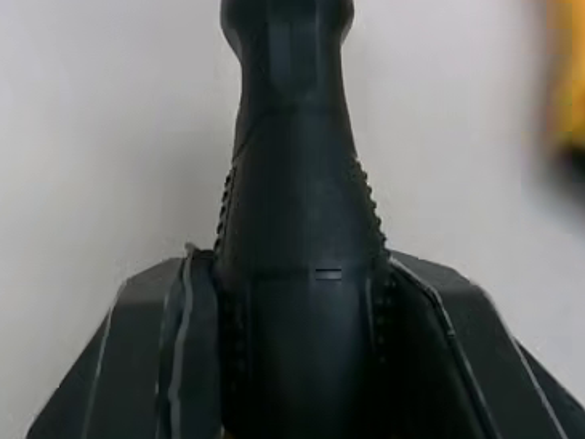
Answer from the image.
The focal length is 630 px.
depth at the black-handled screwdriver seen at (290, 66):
9.3 cm
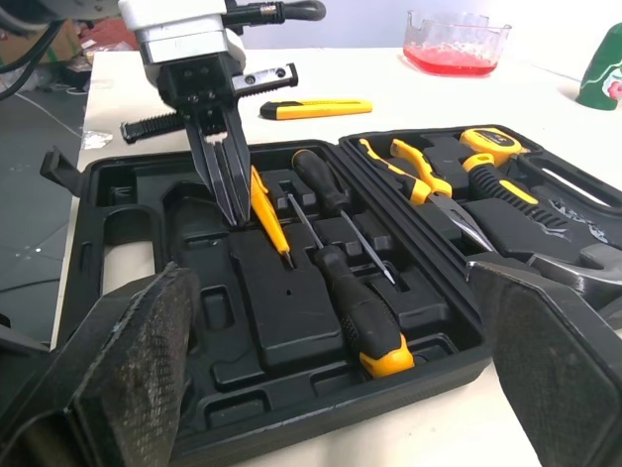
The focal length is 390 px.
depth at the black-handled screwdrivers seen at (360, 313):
19.5 cm
